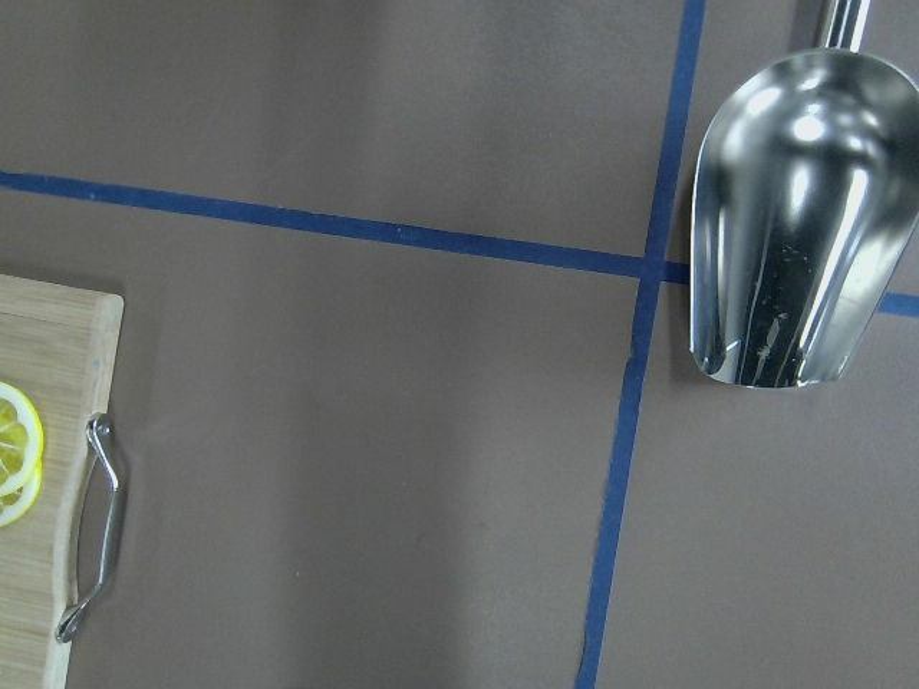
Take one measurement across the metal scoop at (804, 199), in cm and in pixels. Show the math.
Actual span: about 14.4 cm
Edges: (804, 50), (804, 386)
Span in pixels = 386 - 50 = 336 px
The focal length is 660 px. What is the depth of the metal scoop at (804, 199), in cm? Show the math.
Depth = focal length * actual span / span in pixels = 660 * 14.4 / 336 = 28.3 cm
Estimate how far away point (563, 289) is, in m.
0.328
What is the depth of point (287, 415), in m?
0.340
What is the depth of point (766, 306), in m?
0.299
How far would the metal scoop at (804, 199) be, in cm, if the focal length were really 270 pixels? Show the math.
Depth = focal length * actual span / span in pixels = 270 * 14.4 / 336 = 11.6 cm
